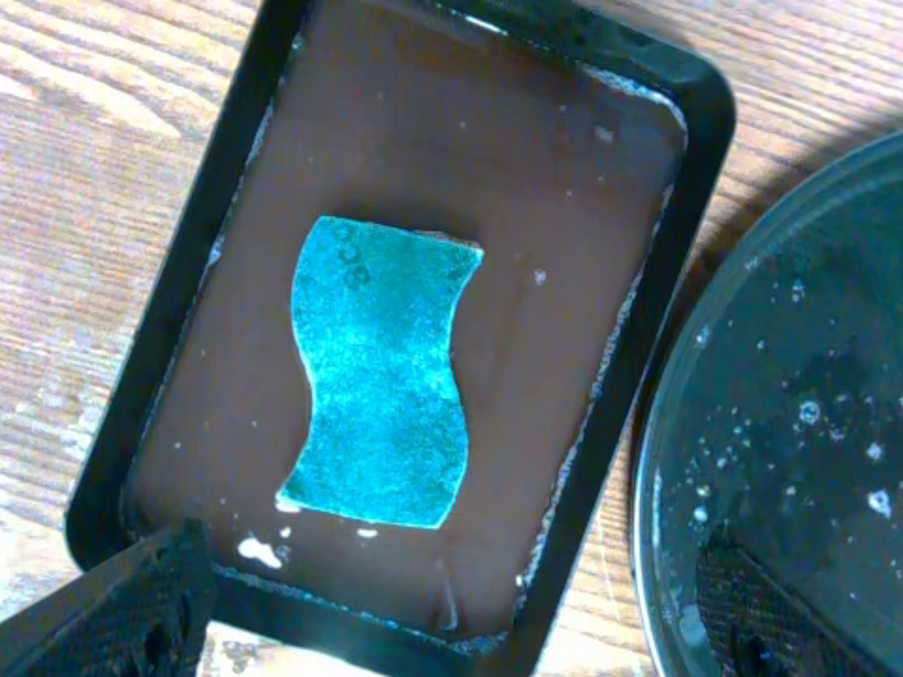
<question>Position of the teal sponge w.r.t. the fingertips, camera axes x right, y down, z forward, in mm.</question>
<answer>(-30, -18, 166)</answer>
